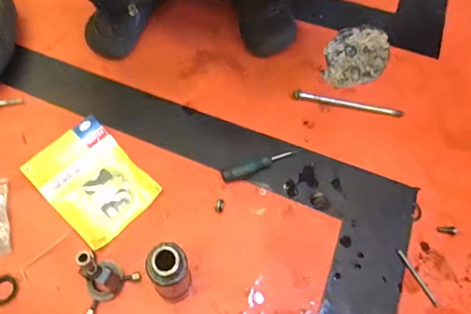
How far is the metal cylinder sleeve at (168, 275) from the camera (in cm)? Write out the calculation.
Endpoints: (168, 242), (168, 301)
Actual size ≈ 7.7 cm
Size in the image = 301 - 242 = 59 px
Focal length ≈ 390 px
Depth = focal length × actual size / size in the image = 390 × 7.7 / 59 = 50.9 cm
